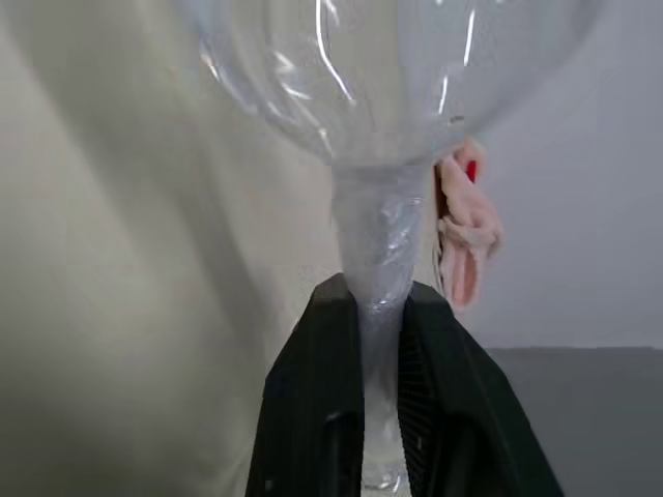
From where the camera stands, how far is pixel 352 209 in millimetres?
72

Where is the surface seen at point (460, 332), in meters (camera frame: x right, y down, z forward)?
(0.023, 0.015, 0.069)

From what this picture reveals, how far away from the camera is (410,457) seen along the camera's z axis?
0.069 meters

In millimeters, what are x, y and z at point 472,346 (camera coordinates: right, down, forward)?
(25, 16, 68)

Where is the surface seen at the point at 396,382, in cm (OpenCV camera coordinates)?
(1.3, 2.6, 7.7)

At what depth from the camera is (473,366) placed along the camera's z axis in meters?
0.064

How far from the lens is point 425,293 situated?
0.078 m

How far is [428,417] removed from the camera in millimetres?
62

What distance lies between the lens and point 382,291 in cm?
7.4

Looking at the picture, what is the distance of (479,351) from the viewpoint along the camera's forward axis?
67mm

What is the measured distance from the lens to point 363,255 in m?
0.073

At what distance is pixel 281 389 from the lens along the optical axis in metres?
0.061
